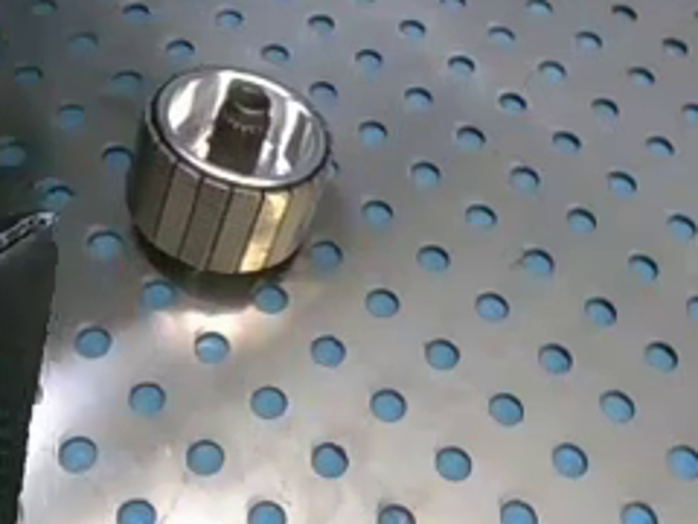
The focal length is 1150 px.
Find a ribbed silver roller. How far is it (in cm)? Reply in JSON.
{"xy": [234, 147], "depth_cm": 20.6}
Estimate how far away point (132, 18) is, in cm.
26.0
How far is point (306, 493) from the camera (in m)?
0.190
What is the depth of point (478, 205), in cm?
23.5
